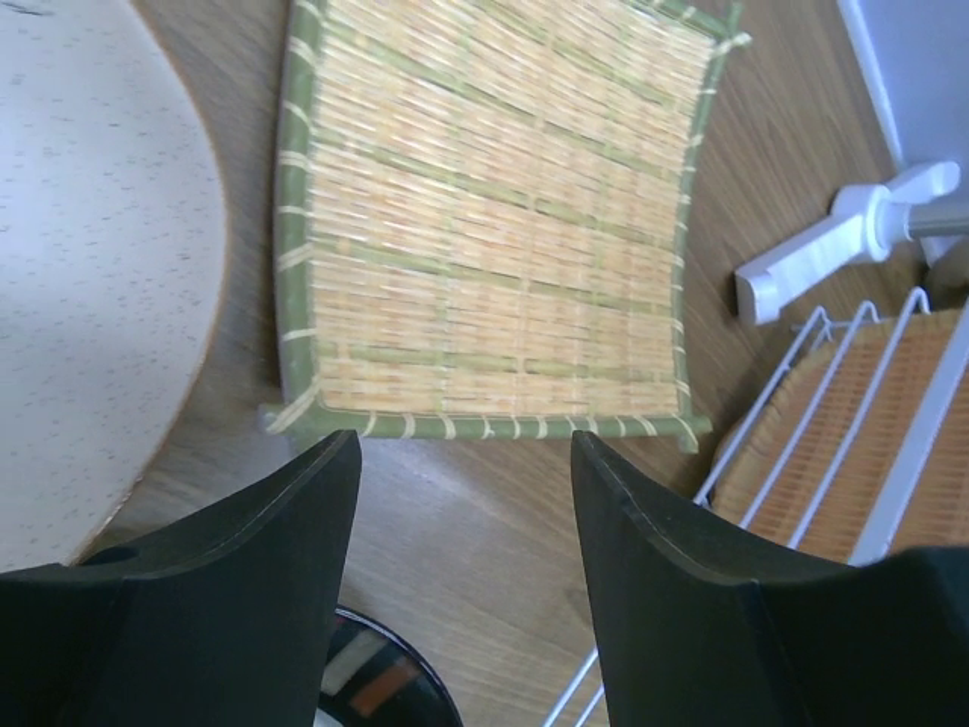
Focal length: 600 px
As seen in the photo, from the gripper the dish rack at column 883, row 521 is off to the right.
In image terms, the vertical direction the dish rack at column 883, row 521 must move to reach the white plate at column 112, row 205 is up.
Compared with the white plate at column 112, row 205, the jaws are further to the right in the image.
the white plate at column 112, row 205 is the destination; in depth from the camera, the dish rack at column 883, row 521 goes closer
